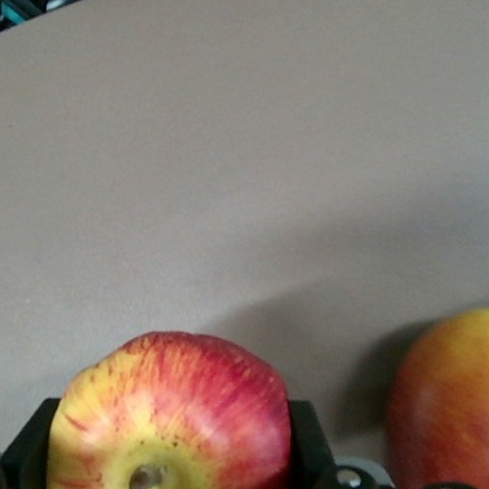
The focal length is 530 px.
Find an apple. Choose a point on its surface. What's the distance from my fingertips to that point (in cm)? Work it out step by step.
Where the fingertips would meet: pixel (176, 440), depth ~ 16.4 cm
Apple: pixel (170, 447), depth ~ 12.3 cm
Forward = object depth - fingertip depth = 12.3 - 16.4 = -4.1 cm
Right of the fingertips ~ 0.1 cm
Down from the fingertips ~ -1.4 cm
Distance = sqrt(forward**2 + right**2 + down**2) = sqrt((-4.1)**2 + 0.1**2 + (-1.4)**2) = 4.3 cm
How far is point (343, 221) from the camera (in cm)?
25.5
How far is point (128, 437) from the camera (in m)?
0.124
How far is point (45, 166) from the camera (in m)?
0.281
